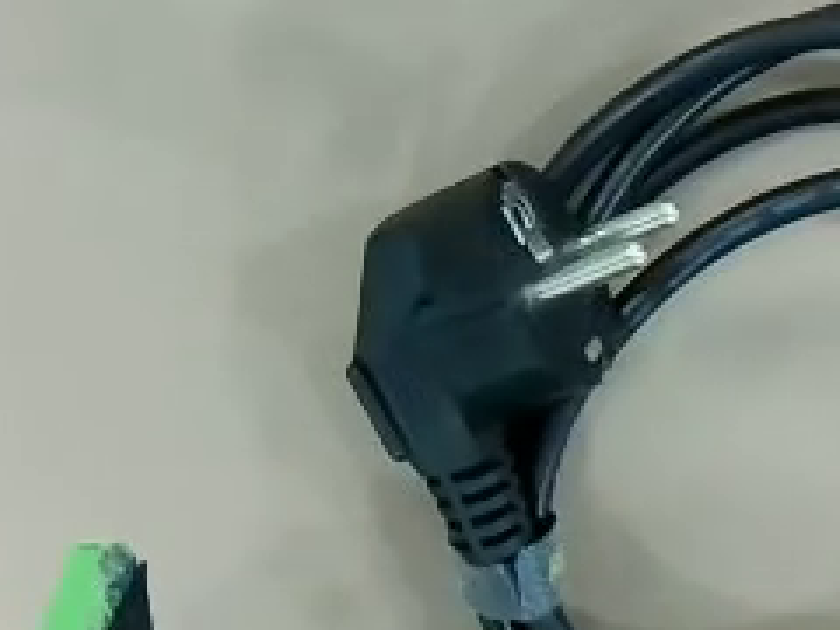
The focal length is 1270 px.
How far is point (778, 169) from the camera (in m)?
0.23
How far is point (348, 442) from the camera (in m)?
0.23
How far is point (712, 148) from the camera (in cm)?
21.9
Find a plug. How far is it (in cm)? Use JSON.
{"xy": [491, 320], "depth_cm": 18.4}
